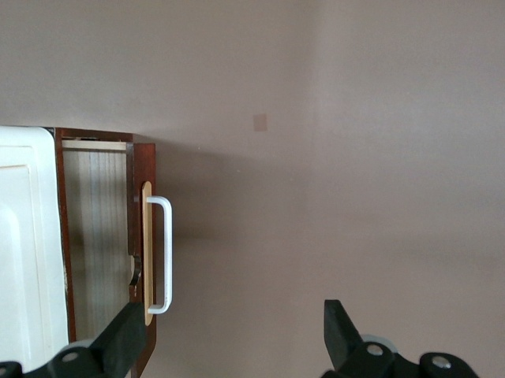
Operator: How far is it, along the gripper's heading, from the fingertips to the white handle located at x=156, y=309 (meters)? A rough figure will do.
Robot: 0.25 m.
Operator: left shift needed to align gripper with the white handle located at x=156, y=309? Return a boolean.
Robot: True
